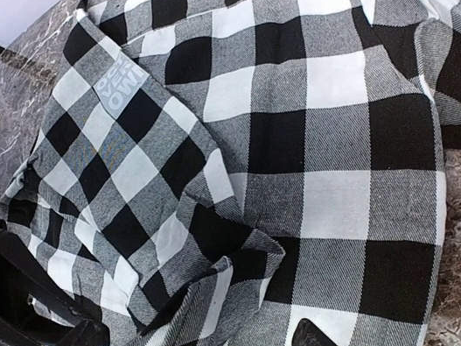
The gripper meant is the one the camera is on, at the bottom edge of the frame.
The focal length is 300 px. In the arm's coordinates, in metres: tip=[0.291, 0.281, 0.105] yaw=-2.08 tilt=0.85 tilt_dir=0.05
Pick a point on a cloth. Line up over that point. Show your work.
Cloth: at (218, 144)
Going straight down, the gripper lands at: (271, 301)
Gap right in the picture ≈ -0.034 m
Gap up in the picture ≈ 0.106 m
Picture right, in the arm's axes = (cos(yaw), sin(yaw)) = (cos(-2.08), sin(-2.08)) = (-0.487, -0.873)
Picture up, in the arm's axes = (-sin(yaw), cos(yaw)) = (0.873, -0.487)
Move = gap right · picture right + gap up · picture up = -0.034 · (-0.487, -0.873) + 0.106 · (0.873, -0.487) = (0.109, -0.022) m
New position = tip + move = (0.291, 0.281) + (0.109, -0.022) = (0.400, 0.259) m
Distance to move = √(0.109² + (-0.022)²) = 0.111 m
Lined up already (within 0.02 m)? 0.111 ≥ 0.02, so no
